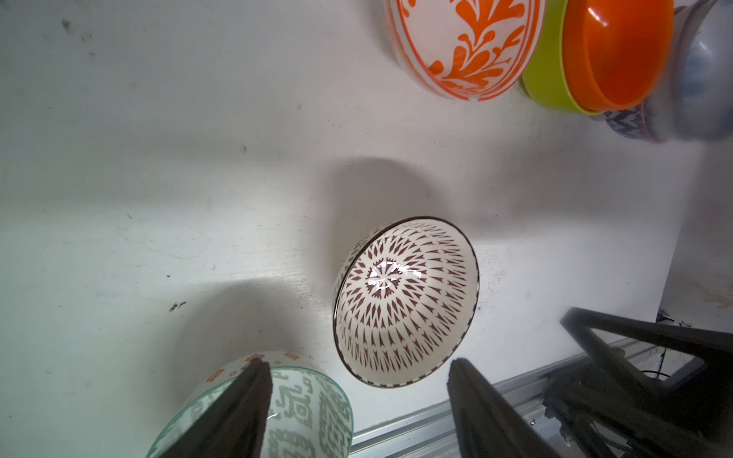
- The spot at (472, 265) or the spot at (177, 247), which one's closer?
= spot at (177, 247)
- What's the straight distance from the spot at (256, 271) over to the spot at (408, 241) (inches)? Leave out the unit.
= 4.6
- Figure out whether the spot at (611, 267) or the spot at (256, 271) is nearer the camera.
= spot at (256, 271)
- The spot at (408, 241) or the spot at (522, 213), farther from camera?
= spot at (522, 213)
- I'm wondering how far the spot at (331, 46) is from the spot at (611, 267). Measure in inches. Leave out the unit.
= 19.3
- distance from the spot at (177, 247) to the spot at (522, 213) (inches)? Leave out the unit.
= 12.7
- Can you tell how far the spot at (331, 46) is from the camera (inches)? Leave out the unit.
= 7.0
